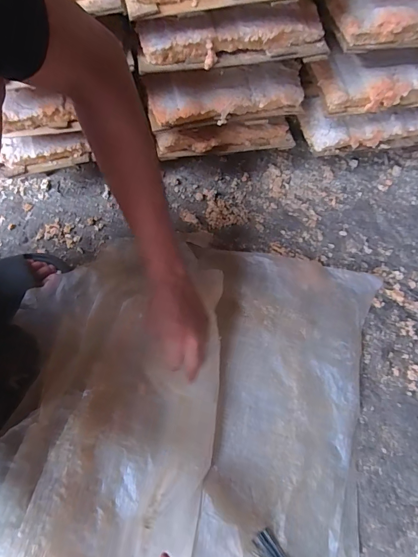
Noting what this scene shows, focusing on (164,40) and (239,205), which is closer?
(164,40)

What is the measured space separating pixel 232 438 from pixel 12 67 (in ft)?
1.494

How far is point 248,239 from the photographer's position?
60.2 cm

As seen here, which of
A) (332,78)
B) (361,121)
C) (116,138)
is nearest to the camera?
(116,138)

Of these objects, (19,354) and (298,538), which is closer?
(298,538)

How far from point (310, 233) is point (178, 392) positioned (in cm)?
34.4

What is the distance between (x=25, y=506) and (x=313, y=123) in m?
0.660

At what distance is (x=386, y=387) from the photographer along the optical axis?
51.8 cm

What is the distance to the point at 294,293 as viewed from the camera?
1.782 ft

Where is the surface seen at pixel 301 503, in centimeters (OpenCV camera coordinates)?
(10.9, 27.2, 43.5)

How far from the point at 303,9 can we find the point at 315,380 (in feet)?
1.529

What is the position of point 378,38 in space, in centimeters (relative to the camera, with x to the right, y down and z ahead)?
(19.8, -28.7, 43.3)

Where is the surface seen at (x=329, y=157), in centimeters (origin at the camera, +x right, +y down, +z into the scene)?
(22.3, -23.2, 68.4)

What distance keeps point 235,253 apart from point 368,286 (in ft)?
0.651

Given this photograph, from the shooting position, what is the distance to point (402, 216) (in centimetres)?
63.5

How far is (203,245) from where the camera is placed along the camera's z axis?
1.859 ft

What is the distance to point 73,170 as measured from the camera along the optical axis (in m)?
0.631

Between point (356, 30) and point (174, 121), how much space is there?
0.236 meters

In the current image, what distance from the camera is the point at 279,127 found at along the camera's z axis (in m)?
0.578

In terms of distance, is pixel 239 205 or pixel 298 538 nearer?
pixel 298 538

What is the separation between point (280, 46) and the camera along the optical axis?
42.6 centimetres

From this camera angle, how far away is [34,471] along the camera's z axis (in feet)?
1.271

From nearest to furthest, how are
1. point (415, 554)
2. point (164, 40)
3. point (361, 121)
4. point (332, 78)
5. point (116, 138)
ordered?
point (116, 138) → point (164, 40) → point (415, 554) → point (332, 78) → point (361, 121)
